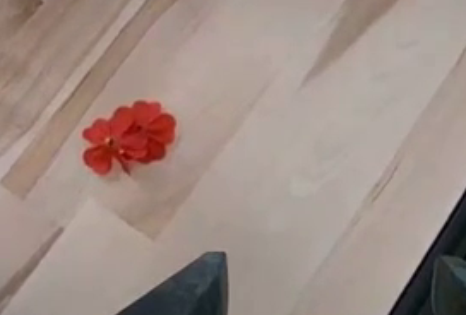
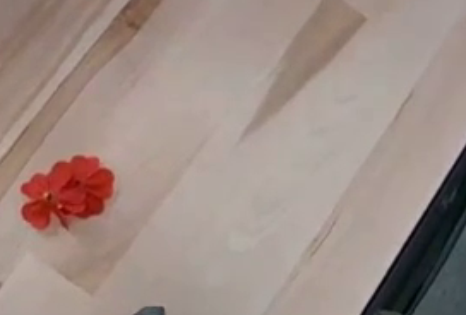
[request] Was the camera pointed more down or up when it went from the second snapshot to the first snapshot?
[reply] down
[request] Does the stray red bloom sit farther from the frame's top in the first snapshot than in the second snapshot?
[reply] no
